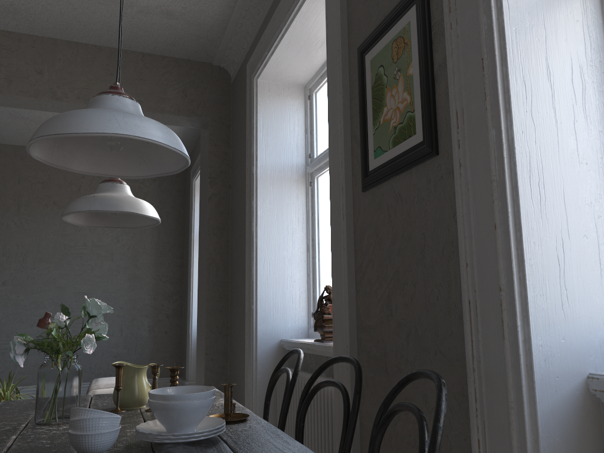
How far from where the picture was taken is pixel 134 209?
2009 millimetres

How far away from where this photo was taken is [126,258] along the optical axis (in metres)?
6.99

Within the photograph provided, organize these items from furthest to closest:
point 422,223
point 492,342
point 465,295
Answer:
point 422,223 → point 465,295 → point 492,342

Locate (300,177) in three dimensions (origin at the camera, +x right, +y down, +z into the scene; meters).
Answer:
(-0.18, -0.36, 3.82)

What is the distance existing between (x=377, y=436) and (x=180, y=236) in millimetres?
6290

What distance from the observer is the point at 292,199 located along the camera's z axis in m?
3.76

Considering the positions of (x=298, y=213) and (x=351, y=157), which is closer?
(x=351, y=157)

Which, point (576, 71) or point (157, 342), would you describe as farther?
point (157, 342)

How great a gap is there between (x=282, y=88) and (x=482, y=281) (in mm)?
2872

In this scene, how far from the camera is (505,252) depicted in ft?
4.21

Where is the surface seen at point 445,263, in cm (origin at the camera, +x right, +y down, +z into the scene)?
(36, 11, 156)

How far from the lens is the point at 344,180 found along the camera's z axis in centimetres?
219

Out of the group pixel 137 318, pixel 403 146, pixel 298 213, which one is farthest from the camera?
pixel 137 318

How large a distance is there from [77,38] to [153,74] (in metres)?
0.63

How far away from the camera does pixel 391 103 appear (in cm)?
190

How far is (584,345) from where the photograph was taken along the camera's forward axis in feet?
4.21

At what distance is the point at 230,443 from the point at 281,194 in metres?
2.49

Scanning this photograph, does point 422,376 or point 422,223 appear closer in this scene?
point 422,376

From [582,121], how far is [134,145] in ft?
4.02

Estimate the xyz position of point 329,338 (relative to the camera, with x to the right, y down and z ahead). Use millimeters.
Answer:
(28, 646, 3018)

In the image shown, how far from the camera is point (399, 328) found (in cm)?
179

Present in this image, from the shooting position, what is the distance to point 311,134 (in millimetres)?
3863

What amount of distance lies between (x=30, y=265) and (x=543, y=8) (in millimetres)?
6778
